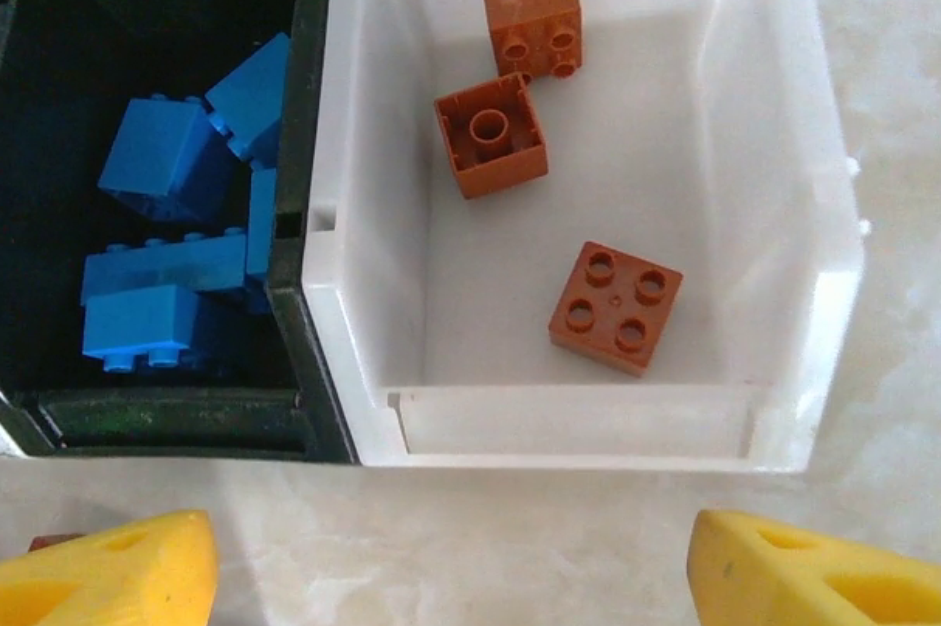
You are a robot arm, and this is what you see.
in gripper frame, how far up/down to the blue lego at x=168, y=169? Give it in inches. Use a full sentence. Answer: The gripper's vertical error to the blue lego at x=168, y=169, expressed in its own frame, is 0.9 inches up.
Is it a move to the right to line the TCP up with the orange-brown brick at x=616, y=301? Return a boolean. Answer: True
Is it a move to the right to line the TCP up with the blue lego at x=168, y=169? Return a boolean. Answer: False
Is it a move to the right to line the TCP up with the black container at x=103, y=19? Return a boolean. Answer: False
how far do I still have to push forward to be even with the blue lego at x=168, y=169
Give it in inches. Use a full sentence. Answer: Only counting the approach direction, the blue lego at x=168, y=169 is forward of the fingertip plane by 5.9 inches.
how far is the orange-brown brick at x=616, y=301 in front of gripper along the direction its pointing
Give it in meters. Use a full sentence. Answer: Measured along the approach axis, the fingertips are short of the orange-brown brick at x=616, y=301 by 0.098 meters.
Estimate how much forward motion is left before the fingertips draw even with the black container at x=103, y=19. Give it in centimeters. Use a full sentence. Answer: Depth-wise, along the approach, the black container at x=103, y=19 lies in front of the fingers by 18.6 centimeters.
